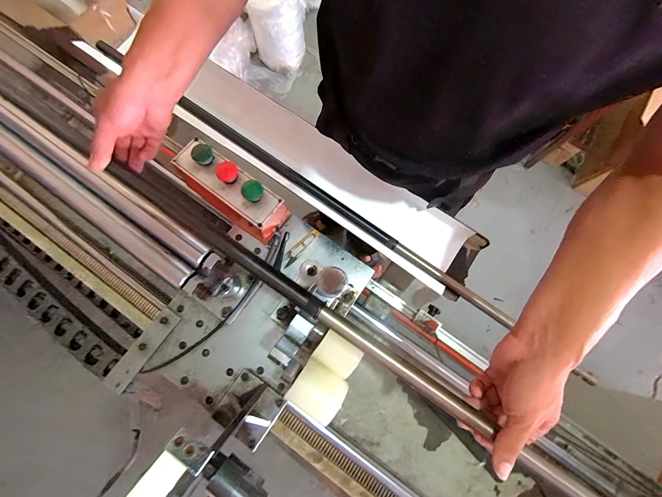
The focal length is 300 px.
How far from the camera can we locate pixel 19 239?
988mm

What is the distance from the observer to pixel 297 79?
5.774 ft

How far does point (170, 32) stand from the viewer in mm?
356

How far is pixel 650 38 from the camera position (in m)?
0.180

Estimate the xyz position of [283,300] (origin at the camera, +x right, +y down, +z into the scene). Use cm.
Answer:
(-9.4, 10.4, 59.6)

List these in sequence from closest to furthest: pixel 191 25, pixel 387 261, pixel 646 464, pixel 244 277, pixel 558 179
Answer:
pixel 191 25 < pixel 244 277 < pixel 646 464 < pixel 387 261 < pixel 558 179

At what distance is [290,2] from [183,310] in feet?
4.929

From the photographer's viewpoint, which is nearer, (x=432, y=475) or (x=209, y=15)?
(x=209, y=15)

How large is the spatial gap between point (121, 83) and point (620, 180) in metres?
0.586

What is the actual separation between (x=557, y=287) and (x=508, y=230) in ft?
5.130

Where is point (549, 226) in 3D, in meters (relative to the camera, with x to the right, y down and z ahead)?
(1.162, -0.118, 1.581)

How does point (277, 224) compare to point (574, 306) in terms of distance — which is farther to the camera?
point (277, 224)

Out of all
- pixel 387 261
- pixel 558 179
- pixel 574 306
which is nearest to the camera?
pixel 574 306

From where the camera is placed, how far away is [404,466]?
0.626 metres

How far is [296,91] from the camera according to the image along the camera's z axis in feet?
5.839

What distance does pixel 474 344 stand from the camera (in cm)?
135.3

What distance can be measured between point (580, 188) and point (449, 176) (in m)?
1.564

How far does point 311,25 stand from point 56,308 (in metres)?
1.860

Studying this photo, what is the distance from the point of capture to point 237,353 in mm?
577

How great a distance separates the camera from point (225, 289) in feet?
1.733

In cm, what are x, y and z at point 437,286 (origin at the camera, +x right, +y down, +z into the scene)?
(20.4, 7.4, 57.0)

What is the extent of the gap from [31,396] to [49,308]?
133.6 cm
